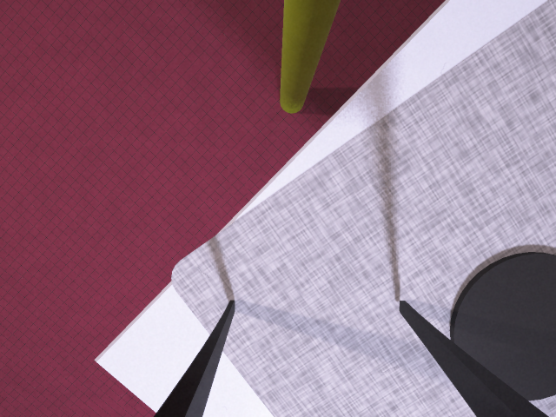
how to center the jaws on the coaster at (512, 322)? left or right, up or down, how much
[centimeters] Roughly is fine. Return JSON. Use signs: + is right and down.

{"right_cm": 13, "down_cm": 1}

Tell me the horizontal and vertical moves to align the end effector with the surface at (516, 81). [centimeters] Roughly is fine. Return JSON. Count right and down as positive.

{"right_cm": 12, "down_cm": -14}

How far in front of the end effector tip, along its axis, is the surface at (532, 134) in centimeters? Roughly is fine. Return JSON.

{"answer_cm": 1}

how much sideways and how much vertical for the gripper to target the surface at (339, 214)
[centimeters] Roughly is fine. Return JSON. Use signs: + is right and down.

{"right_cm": 1, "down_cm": -6}

